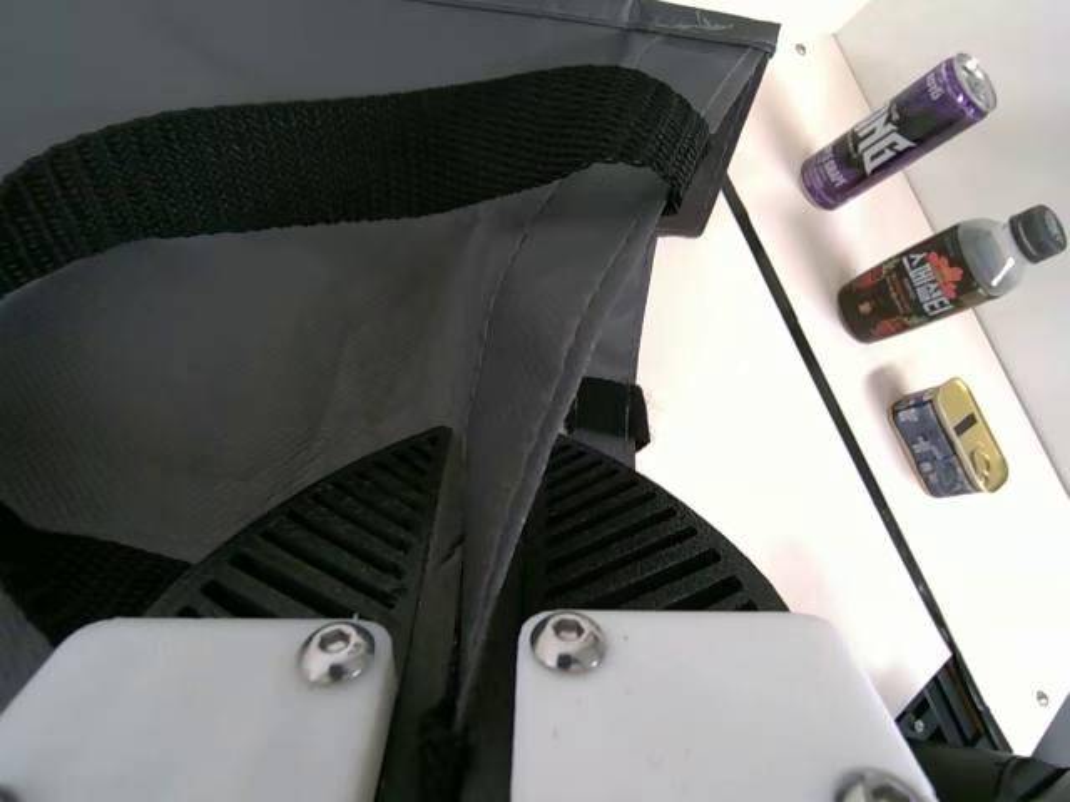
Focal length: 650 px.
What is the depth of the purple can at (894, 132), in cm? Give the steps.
Actual span ≈ 5.3 cm
Edge pixels: (878, 109), (914, 160)
Span in the image = √((914 − 878)² + (160 − 109)²) = 62 px
Distance = focal length × actual span ÷ span in the image = 650 × 5.3 ÷ 62 = 55.6 cm
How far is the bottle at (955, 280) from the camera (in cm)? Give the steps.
Actual span ≈ 6.2 cm
Edge pixels: (938, 235), (966, 308)
Span in the image = √((966 − 938)² + (308 − 235)²) = 78 px
Distance = focal length × actual span ÷ span in the image = 650 × 6.2 ÷ 78 = 51.7 cm
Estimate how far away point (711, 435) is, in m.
0.471
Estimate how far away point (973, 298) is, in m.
0.505
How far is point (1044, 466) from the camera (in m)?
0.686
